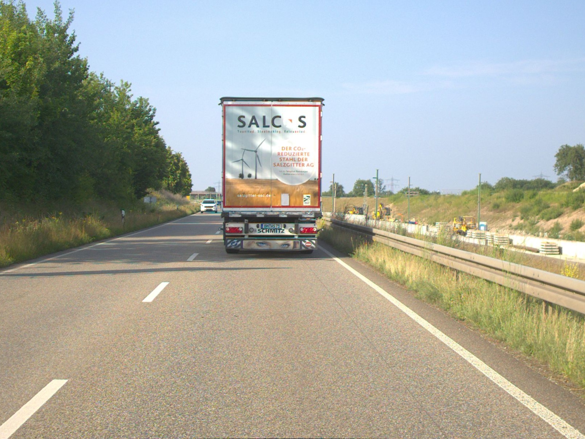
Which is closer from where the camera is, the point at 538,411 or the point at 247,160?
the point at 538,411

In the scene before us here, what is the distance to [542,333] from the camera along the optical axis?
1219cm

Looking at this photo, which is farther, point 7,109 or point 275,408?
point 7,109

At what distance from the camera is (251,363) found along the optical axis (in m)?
11.7

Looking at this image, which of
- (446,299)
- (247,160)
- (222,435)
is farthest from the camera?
(247,160)

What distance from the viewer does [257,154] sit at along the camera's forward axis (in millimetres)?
30823

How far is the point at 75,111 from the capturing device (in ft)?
189

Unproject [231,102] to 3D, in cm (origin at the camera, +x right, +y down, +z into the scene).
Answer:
(-148, -282, 3043)

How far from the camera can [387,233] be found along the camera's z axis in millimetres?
31327

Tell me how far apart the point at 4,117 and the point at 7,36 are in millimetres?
5815

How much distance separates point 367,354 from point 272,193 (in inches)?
735

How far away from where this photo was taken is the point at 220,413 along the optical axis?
899 cm

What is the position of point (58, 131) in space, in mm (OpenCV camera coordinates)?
(-10909, -4054, 58188)

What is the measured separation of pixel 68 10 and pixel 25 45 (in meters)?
6.56

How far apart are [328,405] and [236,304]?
8876 millimetres

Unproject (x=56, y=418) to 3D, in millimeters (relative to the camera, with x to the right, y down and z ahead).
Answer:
(-1640, 1369, 8672)

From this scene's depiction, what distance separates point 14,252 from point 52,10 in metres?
31.7

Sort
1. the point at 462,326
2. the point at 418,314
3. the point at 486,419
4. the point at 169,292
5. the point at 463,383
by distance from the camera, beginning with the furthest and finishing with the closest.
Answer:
the point at 169,292 > the point at 418,314 > the point at 462,326 > the point at 463,383 > the point at 486,419

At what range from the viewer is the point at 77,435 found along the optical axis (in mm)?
8096

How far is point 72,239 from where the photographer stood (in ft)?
123

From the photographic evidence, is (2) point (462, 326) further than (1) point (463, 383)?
Yes

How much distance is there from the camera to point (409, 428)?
843cm

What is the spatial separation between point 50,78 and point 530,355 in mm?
44556
